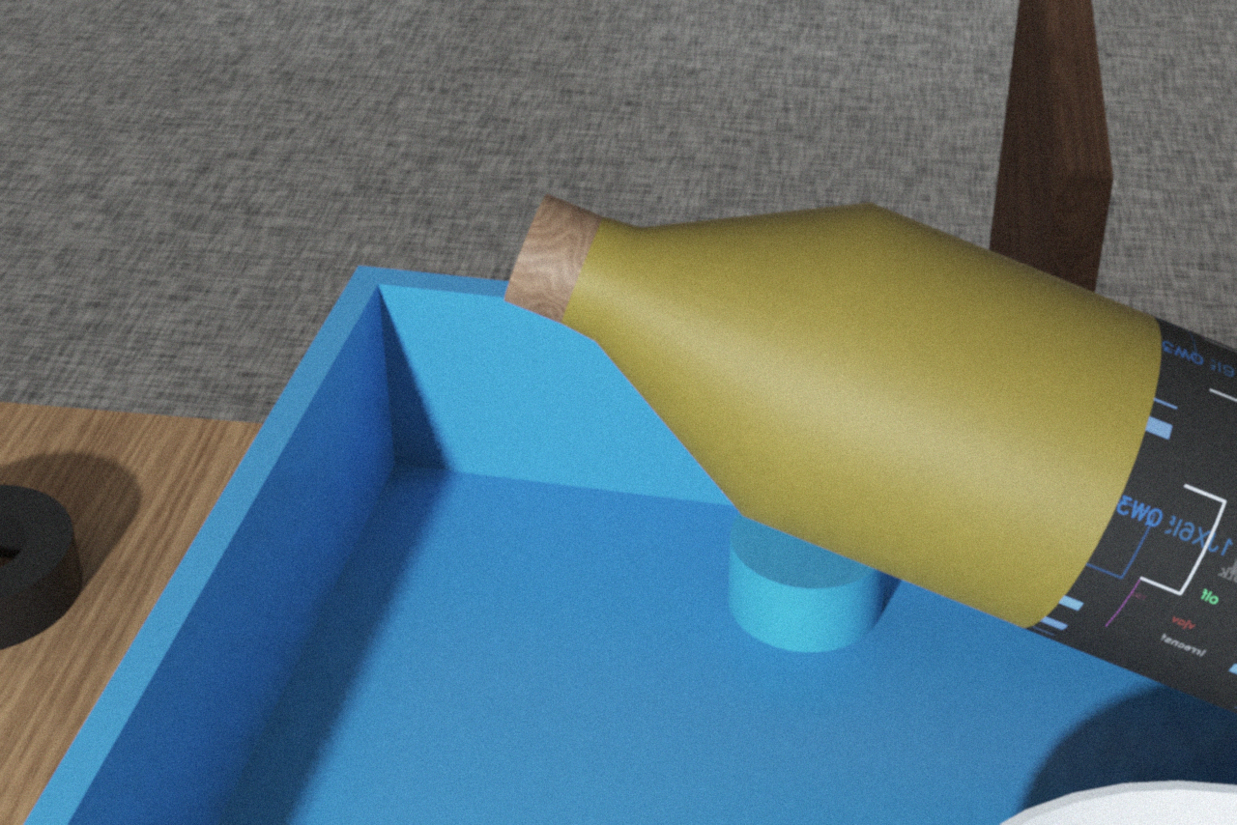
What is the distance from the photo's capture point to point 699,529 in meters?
0.632

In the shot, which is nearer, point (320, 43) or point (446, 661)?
point (446, 661)

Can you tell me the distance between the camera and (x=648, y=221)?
2641mm

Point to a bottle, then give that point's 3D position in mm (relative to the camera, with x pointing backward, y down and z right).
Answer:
[931, 415], at (-463, 1, 74)

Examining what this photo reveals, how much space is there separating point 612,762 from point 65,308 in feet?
6.761

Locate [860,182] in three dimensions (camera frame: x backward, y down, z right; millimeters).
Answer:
(-2726, -323, 339)

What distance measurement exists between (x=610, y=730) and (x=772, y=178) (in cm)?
222.8

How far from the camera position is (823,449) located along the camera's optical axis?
0.468 meters

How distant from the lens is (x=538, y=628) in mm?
595

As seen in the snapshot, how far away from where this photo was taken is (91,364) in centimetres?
237.1

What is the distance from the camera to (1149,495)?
18.28 inches

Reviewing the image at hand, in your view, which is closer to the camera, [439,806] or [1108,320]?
[1108,320]

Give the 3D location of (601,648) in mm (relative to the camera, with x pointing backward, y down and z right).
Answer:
(-587, 71, -5)

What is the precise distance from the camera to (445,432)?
649 millimetres

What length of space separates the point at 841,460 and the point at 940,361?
33mm

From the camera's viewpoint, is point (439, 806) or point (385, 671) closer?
point (439, 806)

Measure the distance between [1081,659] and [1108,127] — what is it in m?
2.397

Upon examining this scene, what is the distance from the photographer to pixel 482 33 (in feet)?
10.262
